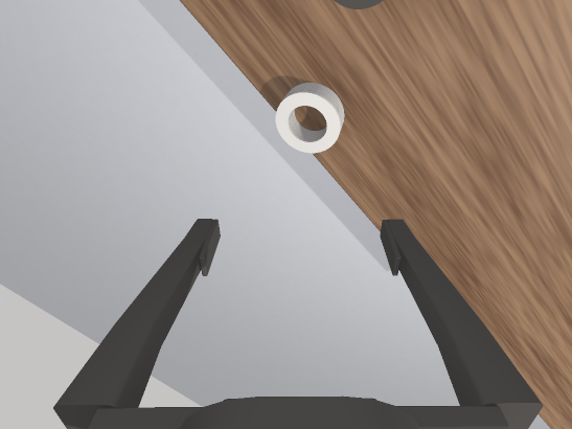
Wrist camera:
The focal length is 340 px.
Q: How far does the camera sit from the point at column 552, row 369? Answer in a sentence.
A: In this image, the depth of the point at column 552, row 369 is roughly 417 mm.
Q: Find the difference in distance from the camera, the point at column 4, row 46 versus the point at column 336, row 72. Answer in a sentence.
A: The point at column 4, row 46 is more remote from the camera than the point at column 336, row 72 by 1274 mm.
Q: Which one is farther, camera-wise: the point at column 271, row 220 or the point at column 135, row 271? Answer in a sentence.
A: Between the point at column 271, row 220 and the point at column 135, row 271, the one lying at greater depth is the point at column 135, row 271.
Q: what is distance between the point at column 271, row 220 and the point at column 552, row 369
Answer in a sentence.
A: A string stretched from the point at column 271, row 220 to the point at column 552, row 369 would measure 1426 mm.
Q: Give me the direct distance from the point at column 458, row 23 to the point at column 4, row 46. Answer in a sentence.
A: From the point at column 458, row 23 to the point at column 4, row 46 it is 1974 mm.
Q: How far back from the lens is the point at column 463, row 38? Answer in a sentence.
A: The range from the camera to the point at column 463, row 38 is 211 mm.
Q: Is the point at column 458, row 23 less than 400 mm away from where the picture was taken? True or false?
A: True.
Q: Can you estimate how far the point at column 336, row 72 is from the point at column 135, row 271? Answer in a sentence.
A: The Euclidean distance from the point at column 135, row 271 to the point at column 336, row 72 measures 2656 mm.
